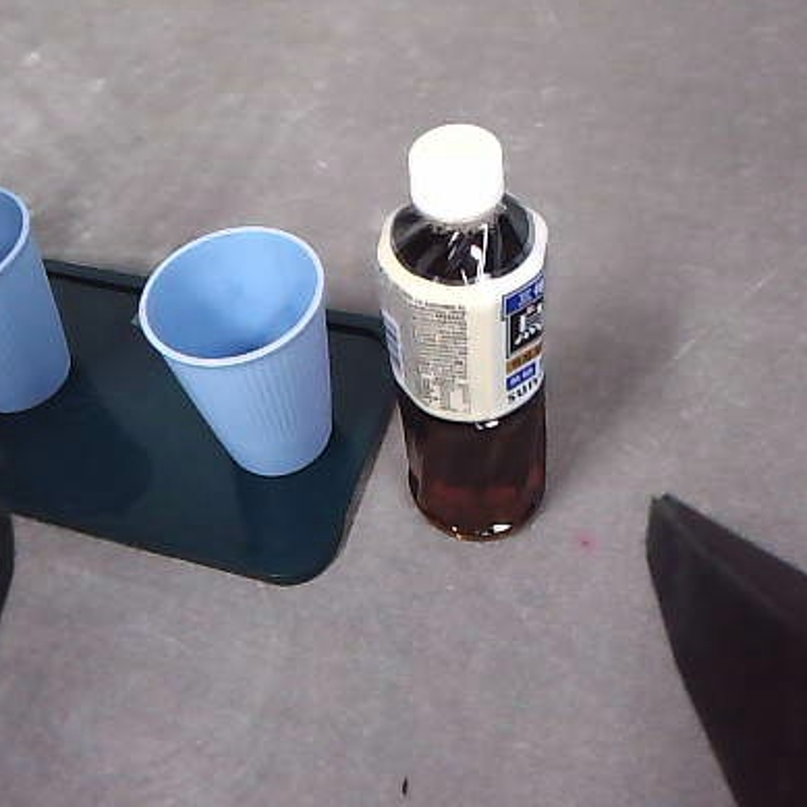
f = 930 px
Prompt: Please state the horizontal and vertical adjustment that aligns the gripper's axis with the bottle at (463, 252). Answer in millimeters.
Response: right 44 millimeters, down 24 millimeters

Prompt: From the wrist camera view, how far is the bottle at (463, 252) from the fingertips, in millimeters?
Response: about 201 millimeters

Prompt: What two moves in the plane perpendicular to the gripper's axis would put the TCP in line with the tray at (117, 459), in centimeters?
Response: left 11.0 centimeters, down 17.8 centimeters

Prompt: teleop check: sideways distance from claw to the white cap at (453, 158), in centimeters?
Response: right 3.9 centimeters

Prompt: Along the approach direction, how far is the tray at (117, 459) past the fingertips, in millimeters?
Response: about 319 millimeters

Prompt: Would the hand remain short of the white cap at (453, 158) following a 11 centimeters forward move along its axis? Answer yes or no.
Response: yes

